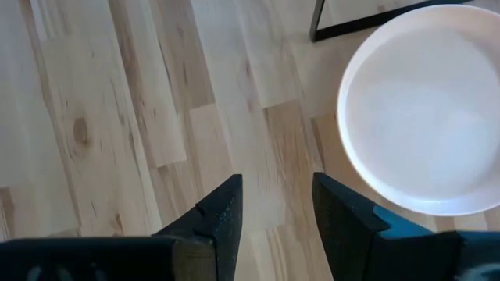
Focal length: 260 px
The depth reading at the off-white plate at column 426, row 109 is 243 mm.
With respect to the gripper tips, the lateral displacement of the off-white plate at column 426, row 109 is 155 mm right.
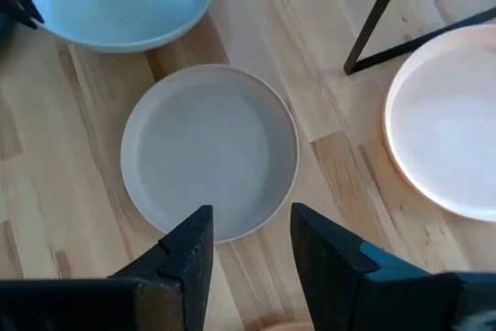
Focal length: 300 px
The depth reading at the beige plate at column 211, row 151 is 327 mm.
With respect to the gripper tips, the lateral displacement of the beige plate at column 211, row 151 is 25 mm left.
